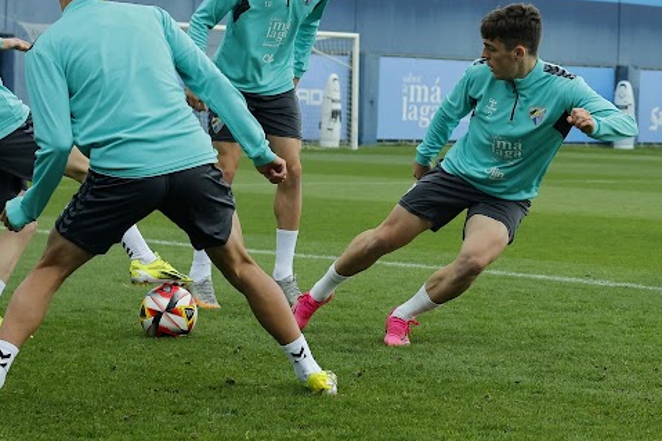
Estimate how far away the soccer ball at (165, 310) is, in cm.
762.9
